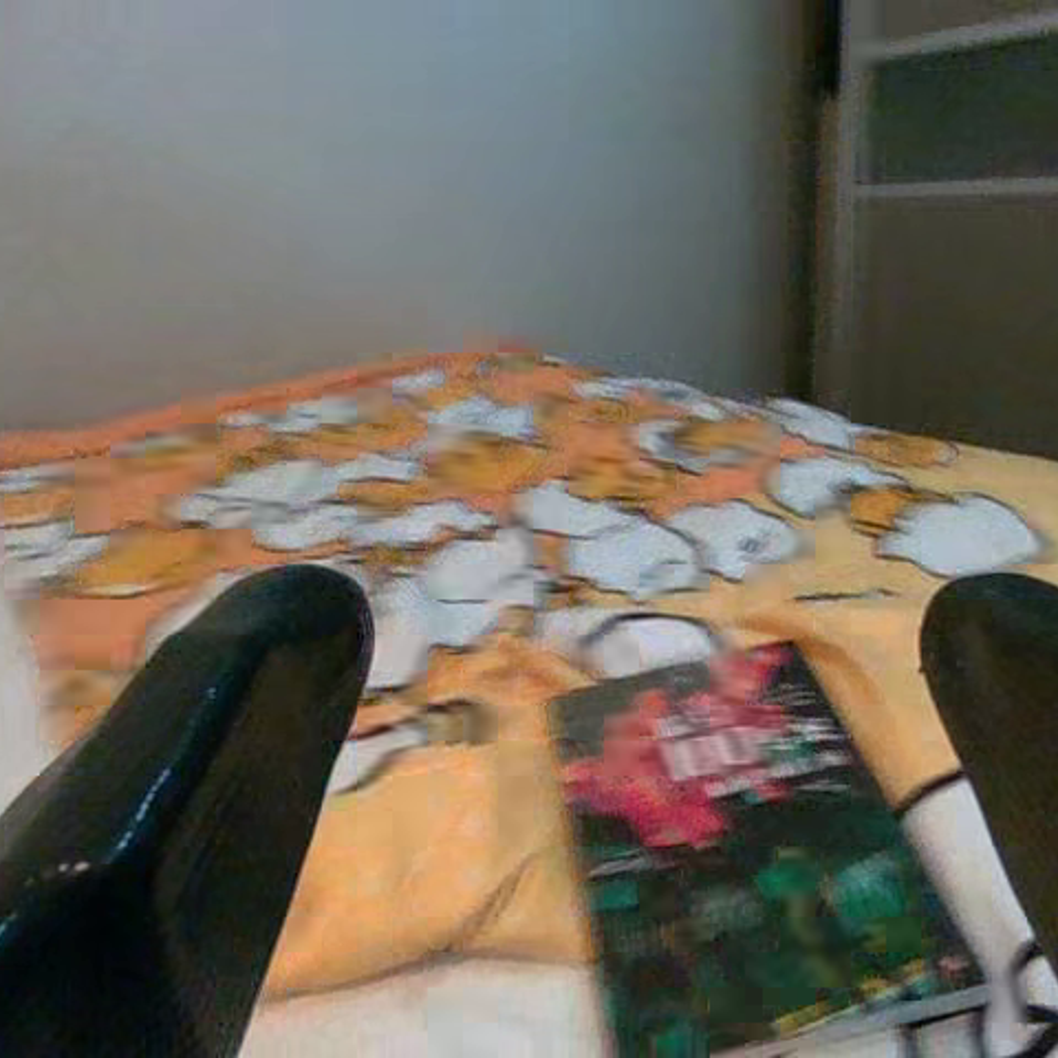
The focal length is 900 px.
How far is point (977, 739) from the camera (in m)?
0.093
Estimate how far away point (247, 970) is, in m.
0.075
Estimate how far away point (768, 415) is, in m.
0.953
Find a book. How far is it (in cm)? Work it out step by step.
Location: (743, 849)
Opposite edges: (584, 890), (888, 807)
Span in the image = √((888 - 584)² + (890 - 807)²) = 315 px
Actual span ≈ 13.6 cm
Distance = focal length × actual span / span in the image = 900 × 13.6 / 315 = 38.9 cm
